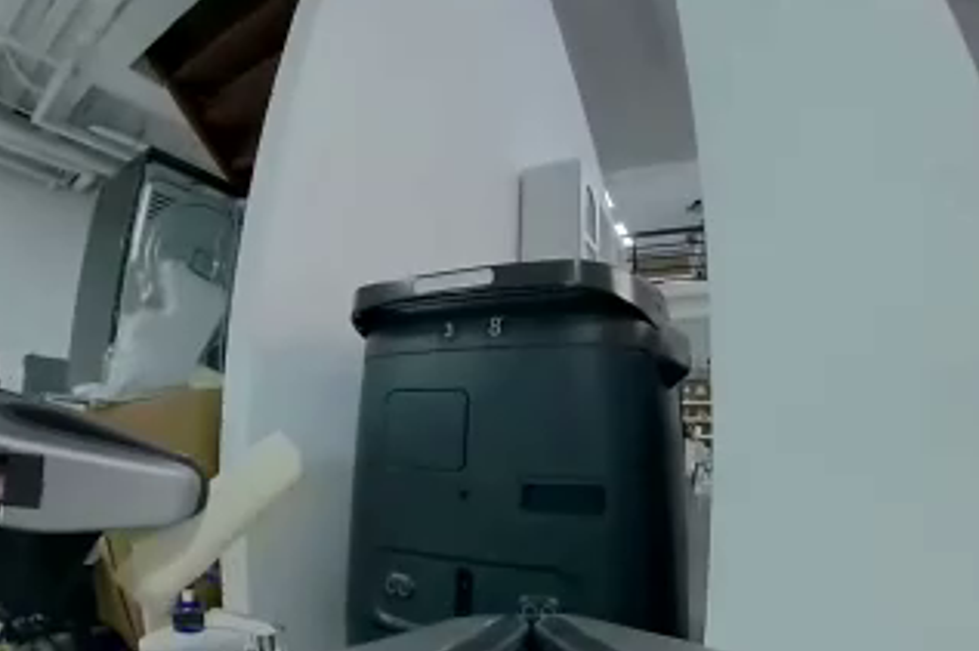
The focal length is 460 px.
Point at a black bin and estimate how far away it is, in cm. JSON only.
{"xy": [517, 424], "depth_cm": 66.2}
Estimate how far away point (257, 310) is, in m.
0.786
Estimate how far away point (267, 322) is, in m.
0.804
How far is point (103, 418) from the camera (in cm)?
61.8
